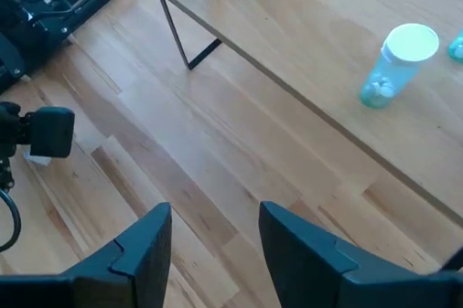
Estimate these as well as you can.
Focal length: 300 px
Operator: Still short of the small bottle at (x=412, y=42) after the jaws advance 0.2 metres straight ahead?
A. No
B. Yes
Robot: A.
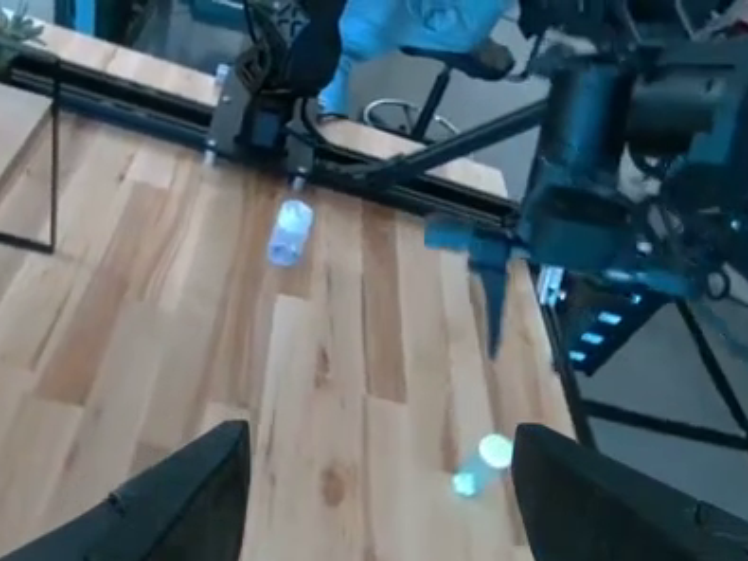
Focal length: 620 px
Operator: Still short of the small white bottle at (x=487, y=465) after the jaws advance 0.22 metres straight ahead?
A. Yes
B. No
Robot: A.
